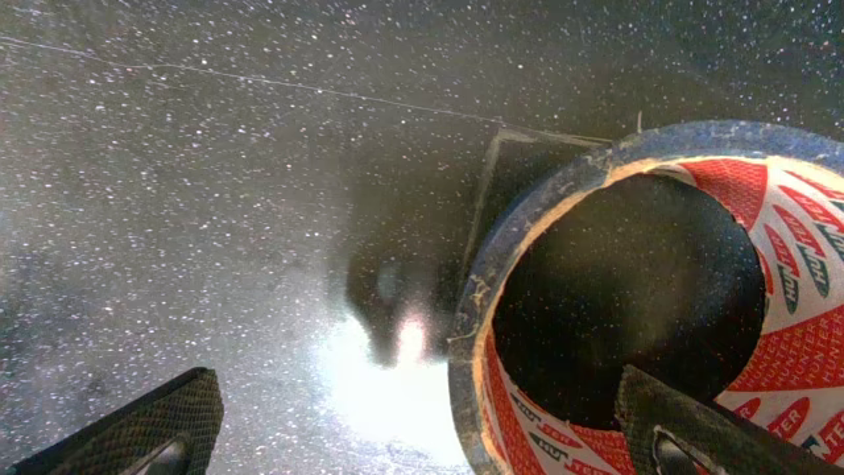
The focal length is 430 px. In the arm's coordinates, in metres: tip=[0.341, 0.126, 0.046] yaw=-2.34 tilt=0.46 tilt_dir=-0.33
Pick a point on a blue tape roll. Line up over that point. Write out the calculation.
Blue tape roll: at (513, 247)
Where the gripper would land: (448, 327)
Offset right in the picture ≈ 0.020 m
Offset up in the picture ≈ 0.032 m
Picture right, in the arm's axes = (cos(yaw), sin(yaw)) = (cos(-2.34), sin(-2.34)) = (-0.696, -0.718)
Picture up, in the arm's axes = (-sin(yaw), cos(yaw)) = (0.718, -0.696)
Move = offset right × picture right + offset up × picture up = 0.020 × (-0.696, -0.718) + 0.032 × (0.718, -0.696) = (0.009, -0.037) m
New position = tip + move = (0.341, 0.126) + (0.009, -0.037) = (0.350, 0.089) m
Distance to move = √(0.009² + (-0.037)²) = 0.038 m
Lined up before moving (within 0.02 m)? 0.038 ≥ 0.02, so no
